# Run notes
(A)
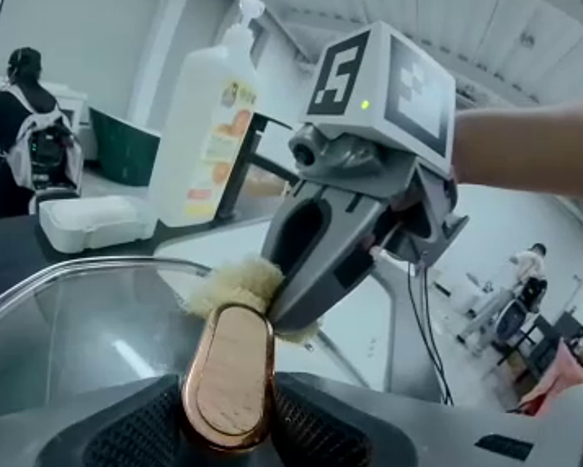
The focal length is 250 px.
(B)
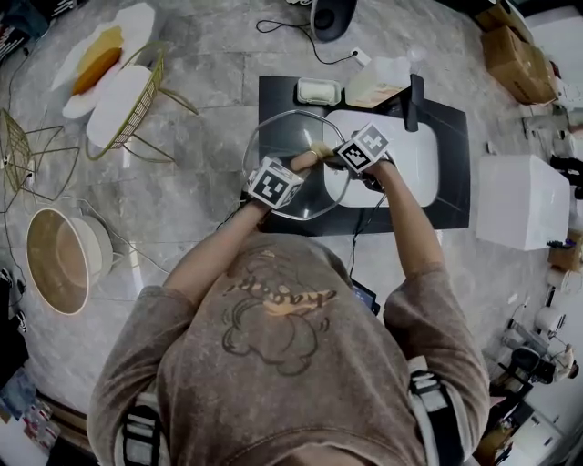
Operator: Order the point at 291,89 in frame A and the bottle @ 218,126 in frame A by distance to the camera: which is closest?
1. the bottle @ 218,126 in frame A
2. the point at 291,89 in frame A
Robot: 1
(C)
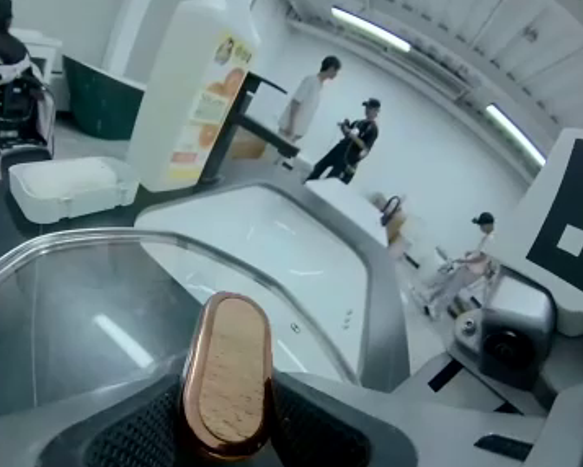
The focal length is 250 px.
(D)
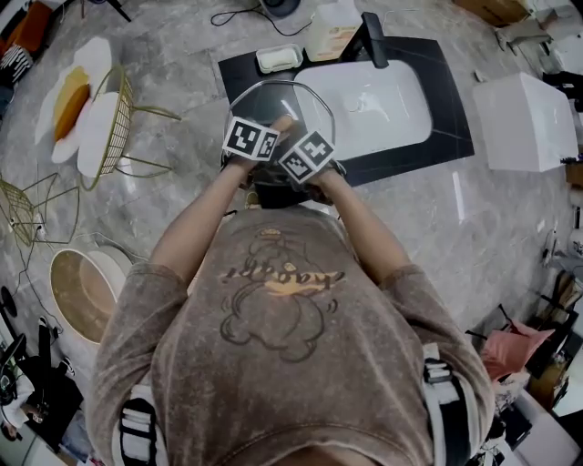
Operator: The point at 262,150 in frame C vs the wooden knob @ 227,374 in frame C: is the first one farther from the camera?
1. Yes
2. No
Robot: 1
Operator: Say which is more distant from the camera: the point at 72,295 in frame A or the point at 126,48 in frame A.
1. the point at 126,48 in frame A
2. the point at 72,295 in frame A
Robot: 1
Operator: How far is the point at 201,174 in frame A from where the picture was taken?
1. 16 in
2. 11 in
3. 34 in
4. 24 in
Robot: 2
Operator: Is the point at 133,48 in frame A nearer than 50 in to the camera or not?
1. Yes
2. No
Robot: 2
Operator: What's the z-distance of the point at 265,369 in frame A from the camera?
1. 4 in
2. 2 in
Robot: 1
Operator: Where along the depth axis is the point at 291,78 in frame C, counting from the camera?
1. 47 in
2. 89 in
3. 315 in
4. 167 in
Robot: 4
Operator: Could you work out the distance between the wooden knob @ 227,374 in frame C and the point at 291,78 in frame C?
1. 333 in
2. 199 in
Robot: 2
